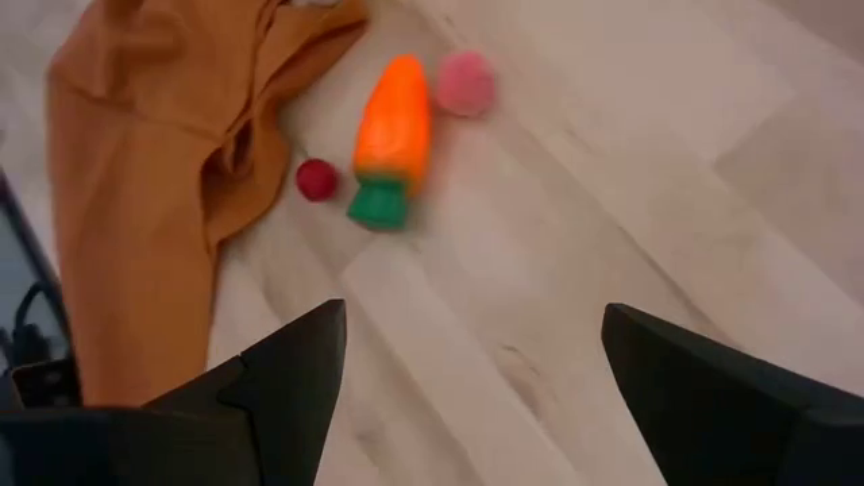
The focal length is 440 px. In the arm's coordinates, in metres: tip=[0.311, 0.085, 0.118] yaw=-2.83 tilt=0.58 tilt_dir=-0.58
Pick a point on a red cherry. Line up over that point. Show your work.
Red cherry: at (316, 173)
Going straight down, the gripper lands at: (541, 302)
Offset right in the picture: about -0.118 m
Offset up in the picture: about 0.071 m
Picture right, in the arm's axes = (cos(yaw), sin(yaw)) = (cos(-2.83), sin(-2.83)) = (-0.952, -0.307)
Picture up, in the arm's axes = (-sin(yaw), cos(yaw)) = (0.307, -0.952)
Move = offset right * picture right + offset up * picture up = -0.118 * (-0.952, -0.307) + 0.071 * (0.307, -0.952) = (0.134, -0.031) m
Goal = tip + move = (0.311, 0.085) + (0.134, -0.031) = (0.445, 0.054) m
Length of the move = sqrt(0.134^2 + (-0.031)^2) = 0.138 m
Lined up before moving (within 0.02 m)? 0.138 >= 0.02, so no
